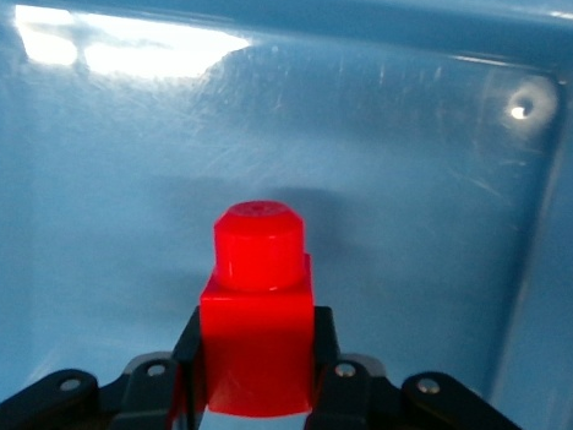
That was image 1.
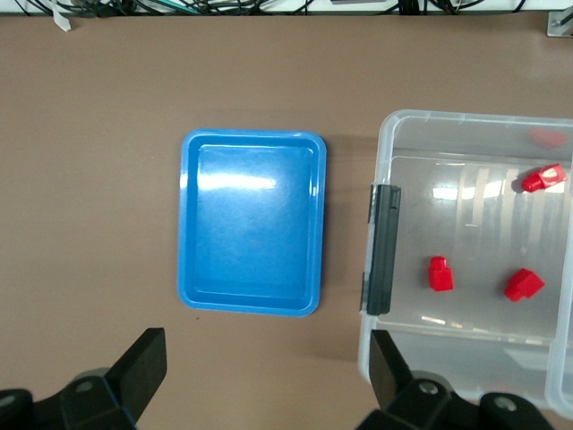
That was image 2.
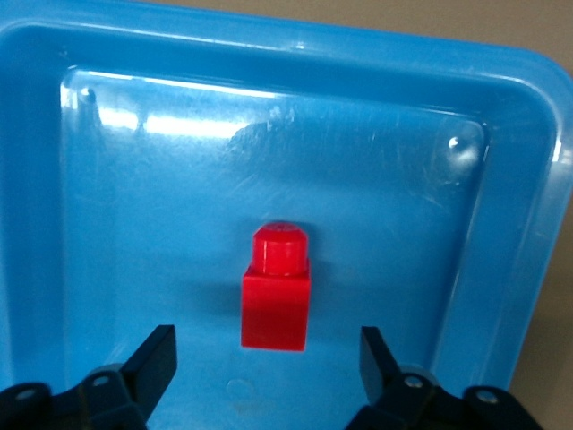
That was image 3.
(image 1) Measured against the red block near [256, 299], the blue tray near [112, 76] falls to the left in the image.
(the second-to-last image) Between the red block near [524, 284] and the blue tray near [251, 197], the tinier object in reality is the red block.
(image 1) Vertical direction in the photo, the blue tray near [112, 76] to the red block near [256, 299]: down.
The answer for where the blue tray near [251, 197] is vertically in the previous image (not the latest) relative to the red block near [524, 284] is up.
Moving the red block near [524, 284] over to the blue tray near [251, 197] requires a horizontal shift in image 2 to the left.
